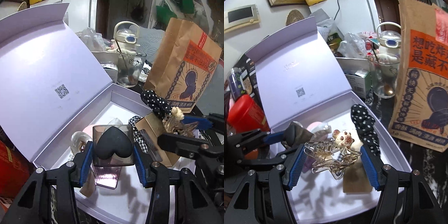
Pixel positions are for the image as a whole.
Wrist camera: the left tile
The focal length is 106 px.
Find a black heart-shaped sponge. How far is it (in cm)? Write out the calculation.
Position in the image: (114, 146)
Opposite edges: (101, 159), (126, 135)
Size in pixels = √((126 - 101)² + (159 - 135)²) = 35 px
Physical size ≈ 3.3 cm
Distance = focal length · physical size / size in pixels = 106 · 3.3 / 35 = 10.0 cm
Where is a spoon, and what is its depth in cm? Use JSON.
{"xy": [123, 57], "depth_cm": 27.3}
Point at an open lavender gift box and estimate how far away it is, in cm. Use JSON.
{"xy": [129, 96], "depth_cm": 22.9}
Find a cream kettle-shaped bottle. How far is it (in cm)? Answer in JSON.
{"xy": [126, 36], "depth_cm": 27.5}
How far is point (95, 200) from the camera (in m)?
0.13
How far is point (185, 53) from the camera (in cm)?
13.0
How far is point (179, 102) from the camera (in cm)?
23.2
